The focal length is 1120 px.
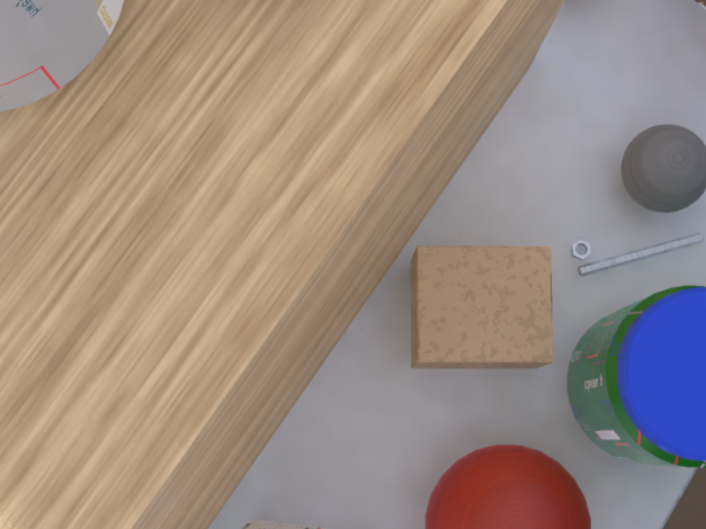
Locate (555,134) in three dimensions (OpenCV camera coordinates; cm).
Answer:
(11.5, -7.4, 63.0)

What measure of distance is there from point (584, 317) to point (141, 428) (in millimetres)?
380

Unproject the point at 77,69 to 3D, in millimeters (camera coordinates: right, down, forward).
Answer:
(-69, -49, 285)

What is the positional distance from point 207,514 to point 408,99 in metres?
0.29

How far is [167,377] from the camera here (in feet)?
0.93

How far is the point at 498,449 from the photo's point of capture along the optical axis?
1.810 feet

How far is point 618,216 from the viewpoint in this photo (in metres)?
0.62

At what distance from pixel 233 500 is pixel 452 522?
0.420ft

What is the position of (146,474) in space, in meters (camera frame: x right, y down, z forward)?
(-0.051, 0.052, 0.279)

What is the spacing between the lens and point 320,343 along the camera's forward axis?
0.48 m

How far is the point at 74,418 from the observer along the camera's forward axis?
0.28m

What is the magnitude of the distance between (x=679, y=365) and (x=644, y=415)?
2.8cm

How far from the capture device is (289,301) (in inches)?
11.26

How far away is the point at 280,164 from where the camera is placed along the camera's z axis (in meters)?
0.29

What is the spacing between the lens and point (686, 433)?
19.32 inches

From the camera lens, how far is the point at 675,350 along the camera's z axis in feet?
1.63

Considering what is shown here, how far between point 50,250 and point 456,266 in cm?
30.7
